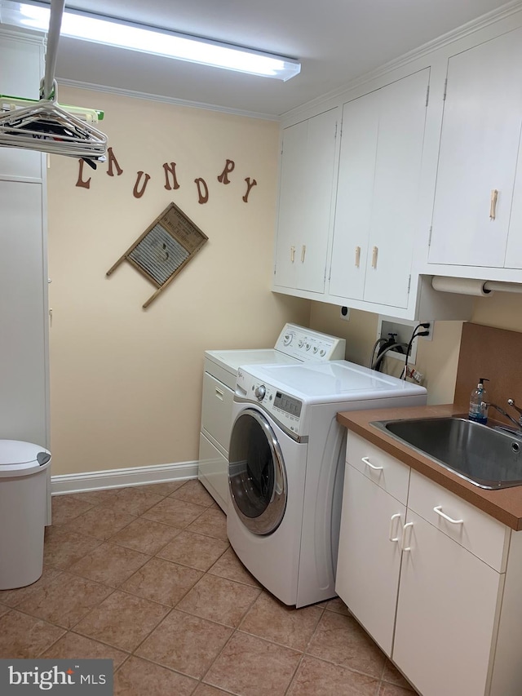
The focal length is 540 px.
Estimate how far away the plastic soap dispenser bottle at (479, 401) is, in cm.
226.4
